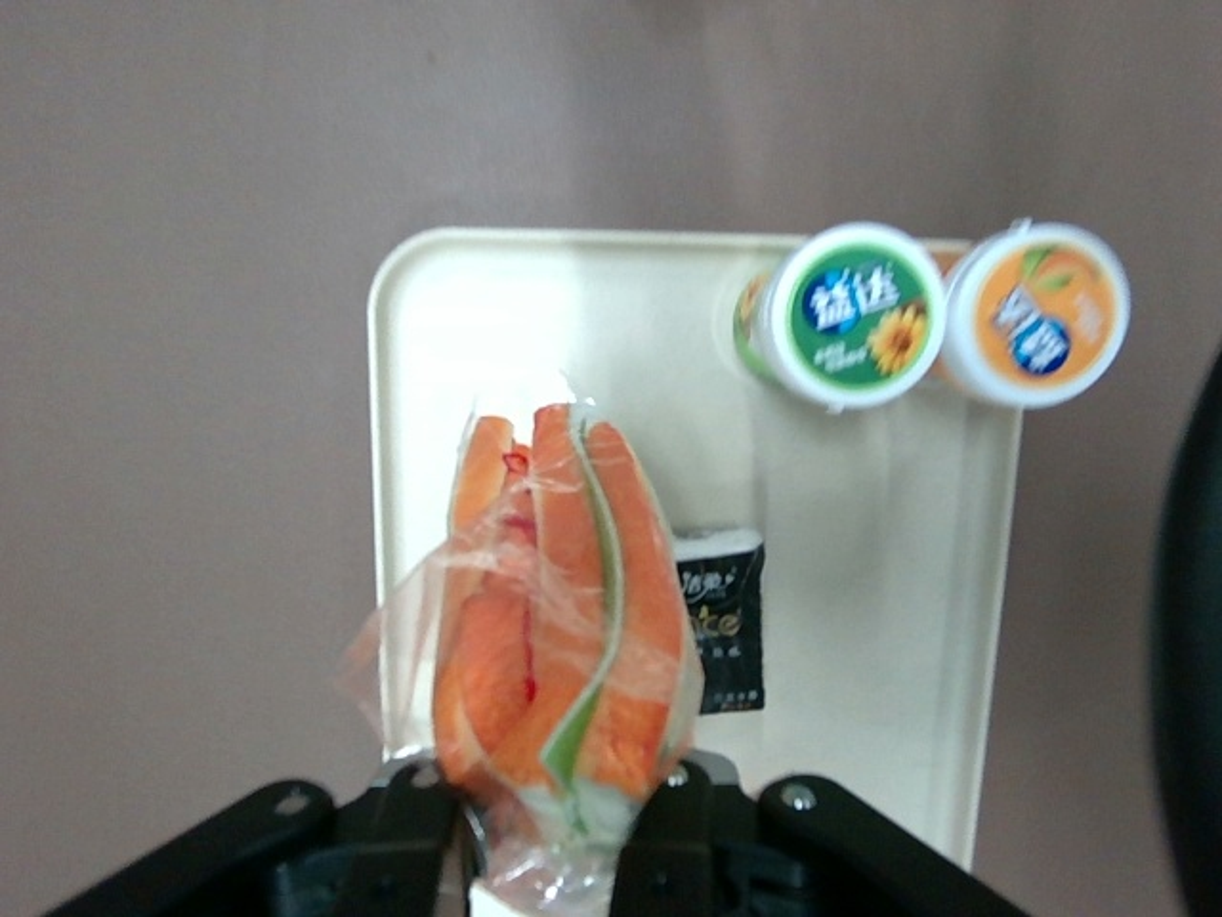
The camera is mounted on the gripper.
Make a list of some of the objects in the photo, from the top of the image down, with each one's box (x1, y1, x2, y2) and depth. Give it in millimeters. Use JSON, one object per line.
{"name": "orange lidded container", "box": [939, 222, 1130, 409], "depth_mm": 220}
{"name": "white tray", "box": [370, 229, 1022, 865], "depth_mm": 316}
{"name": "black packet", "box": [676, 529, 766, 714], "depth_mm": 288}

